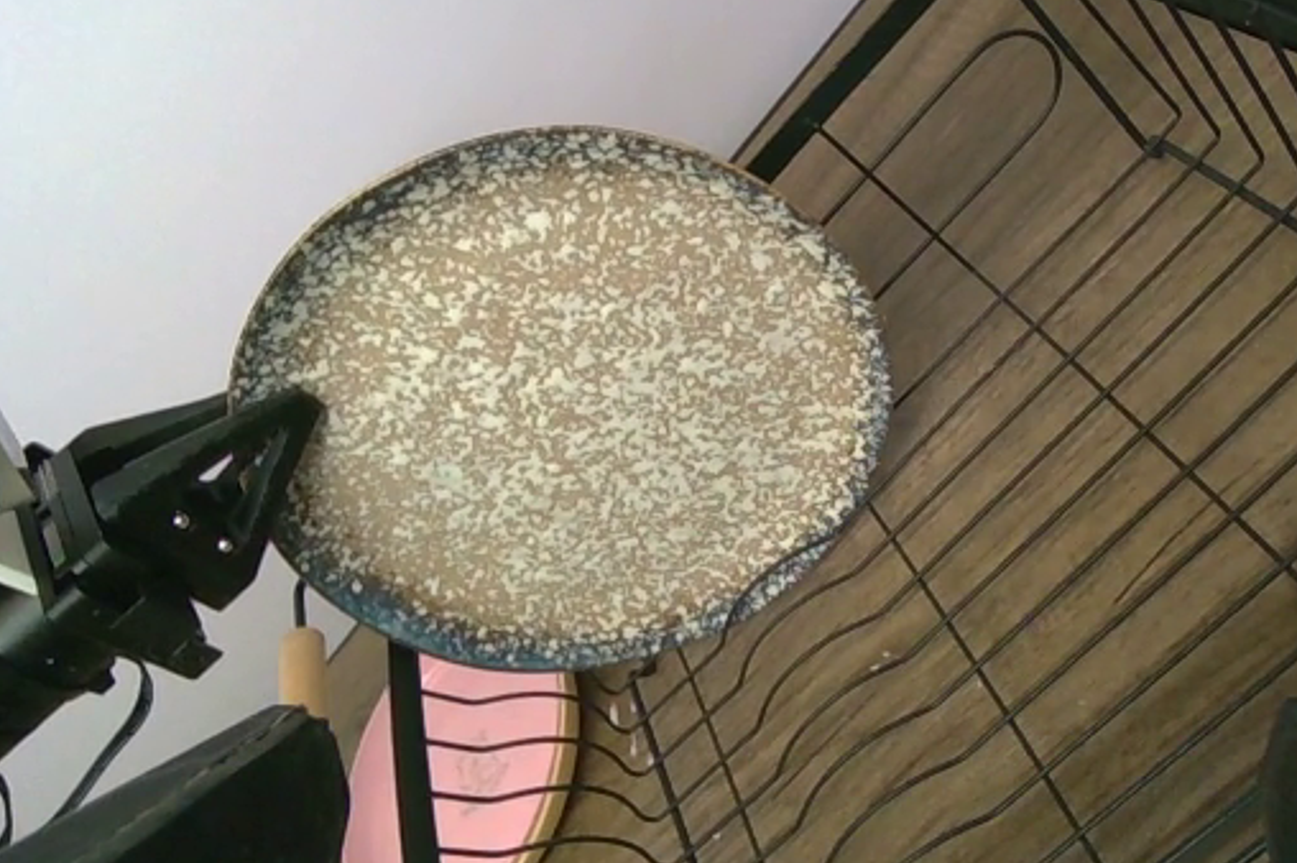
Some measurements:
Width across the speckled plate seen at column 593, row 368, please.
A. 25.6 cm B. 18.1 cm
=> A
